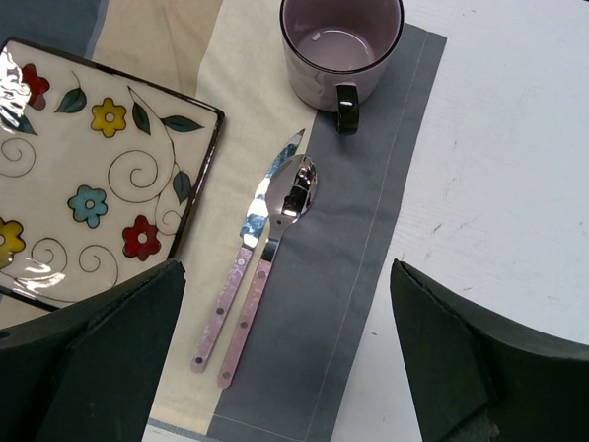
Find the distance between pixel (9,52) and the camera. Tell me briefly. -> Maybe 348 mm.
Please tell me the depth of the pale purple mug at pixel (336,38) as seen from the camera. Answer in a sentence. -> The depth is 353 mm.
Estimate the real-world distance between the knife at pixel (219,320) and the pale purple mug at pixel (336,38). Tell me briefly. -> Approximately 274 mm.
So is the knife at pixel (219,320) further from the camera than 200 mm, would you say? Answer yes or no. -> yes
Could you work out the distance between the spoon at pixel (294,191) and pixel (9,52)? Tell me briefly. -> Straight line: 283 mm.
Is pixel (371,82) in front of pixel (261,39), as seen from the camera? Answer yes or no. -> yes
